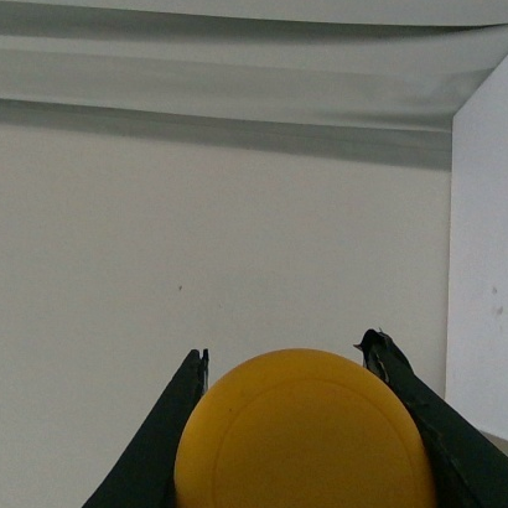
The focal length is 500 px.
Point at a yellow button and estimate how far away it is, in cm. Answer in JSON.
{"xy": [301, 447], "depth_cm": 6.8}
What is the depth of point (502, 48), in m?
0.612
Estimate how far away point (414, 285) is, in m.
0.789
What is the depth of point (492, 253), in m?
0.639
